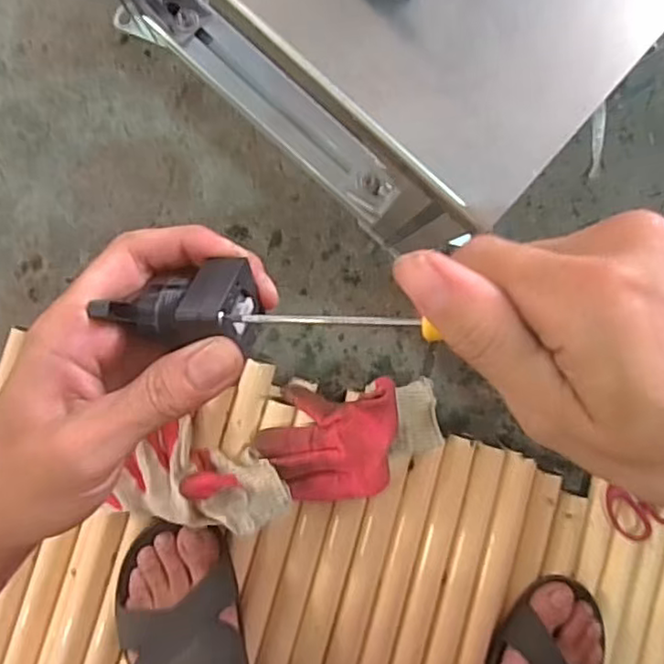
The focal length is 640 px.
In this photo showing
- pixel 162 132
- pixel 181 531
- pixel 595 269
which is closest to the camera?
pixel 595 269

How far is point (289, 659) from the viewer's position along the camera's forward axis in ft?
1.935

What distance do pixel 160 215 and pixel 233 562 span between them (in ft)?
1.057

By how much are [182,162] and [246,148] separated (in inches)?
2.47

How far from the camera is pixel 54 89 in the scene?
609 millimetres

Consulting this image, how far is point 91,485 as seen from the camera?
232 mm

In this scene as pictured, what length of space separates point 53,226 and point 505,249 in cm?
53.5

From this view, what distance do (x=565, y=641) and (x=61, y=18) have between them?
0.744 meters

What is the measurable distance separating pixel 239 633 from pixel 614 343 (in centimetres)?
48.4

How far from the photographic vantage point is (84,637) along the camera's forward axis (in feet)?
1.902

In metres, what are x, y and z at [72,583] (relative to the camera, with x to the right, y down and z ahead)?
(-0.226, 0.218, 0.595)

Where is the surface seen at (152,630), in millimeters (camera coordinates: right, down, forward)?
(-144, 238, 548)

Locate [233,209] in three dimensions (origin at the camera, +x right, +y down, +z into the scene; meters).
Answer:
(-0.094, -0.119, 0.612)

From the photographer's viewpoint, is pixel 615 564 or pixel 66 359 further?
pixel 615 564

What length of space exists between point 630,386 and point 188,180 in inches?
20.53

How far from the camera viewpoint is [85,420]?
229mm

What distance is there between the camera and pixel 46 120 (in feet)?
2.001

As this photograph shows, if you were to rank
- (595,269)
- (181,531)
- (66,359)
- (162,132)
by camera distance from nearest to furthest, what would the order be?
(595,269)
(66,359)
(181,531)
(162,132)

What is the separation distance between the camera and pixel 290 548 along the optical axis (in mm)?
581

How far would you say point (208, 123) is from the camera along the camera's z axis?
59.9cm

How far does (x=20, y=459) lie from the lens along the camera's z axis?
231mm

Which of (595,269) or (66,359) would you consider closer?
(595,269)
